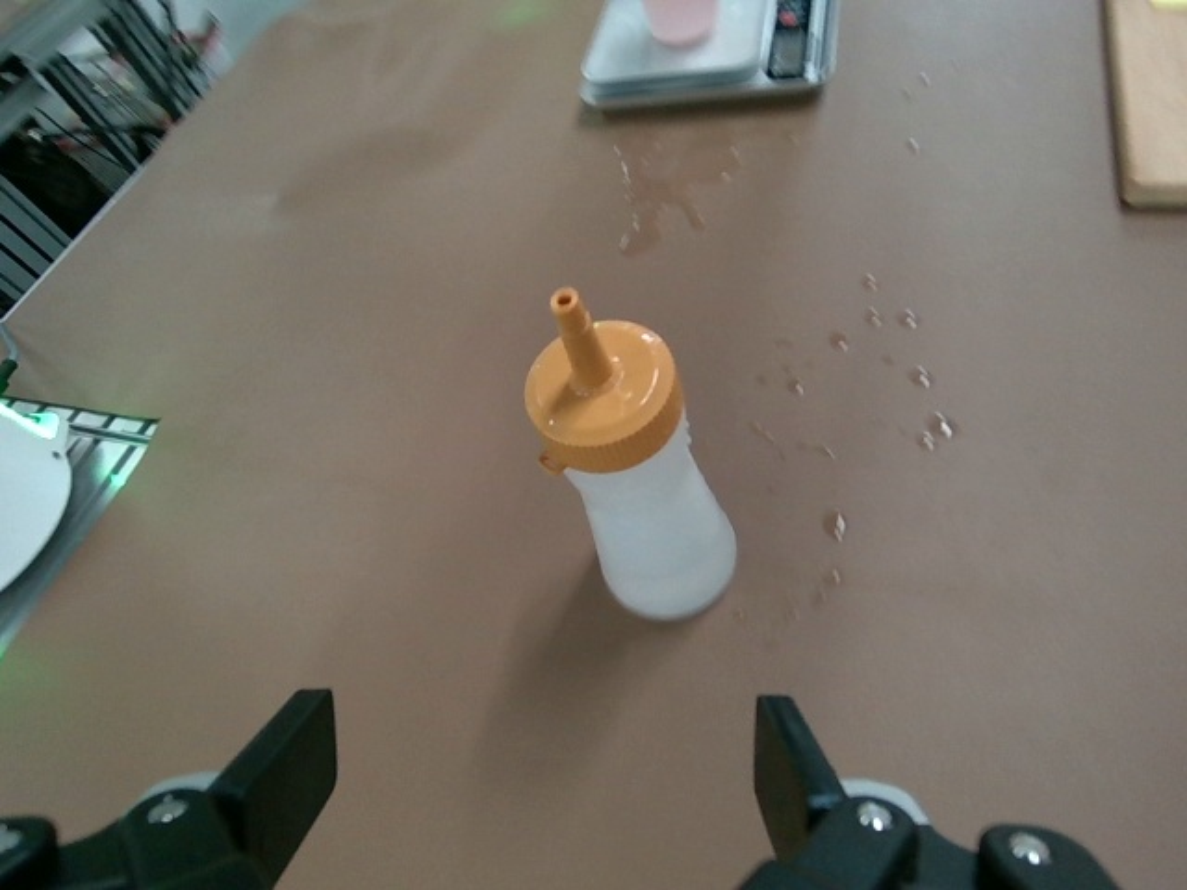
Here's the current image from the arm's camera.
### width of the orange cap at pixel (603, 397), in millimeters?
56 millimeters

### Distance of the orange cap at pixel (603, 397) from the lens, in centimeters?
24.9 centimeters

